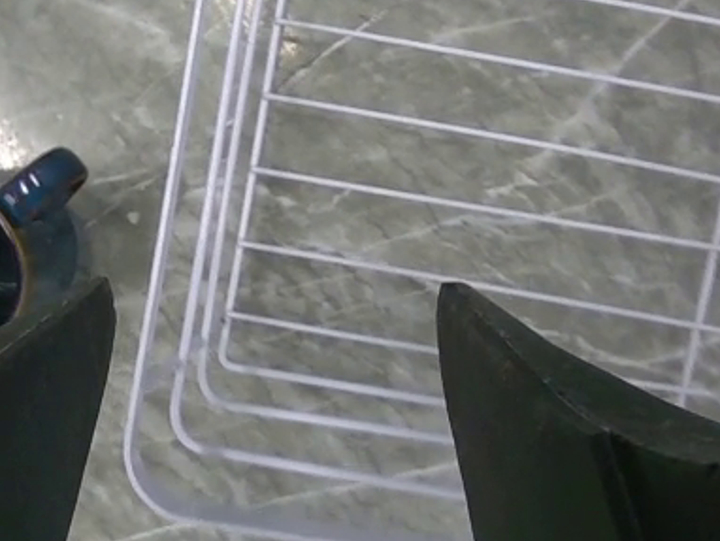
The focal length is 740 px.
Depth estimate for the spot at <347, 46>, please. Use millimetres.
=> ~309 mm
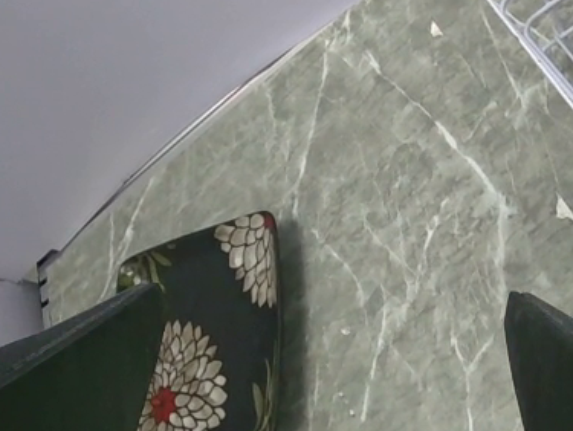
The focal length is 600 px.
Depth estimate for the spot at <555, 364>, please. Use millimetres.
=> ~106 mm
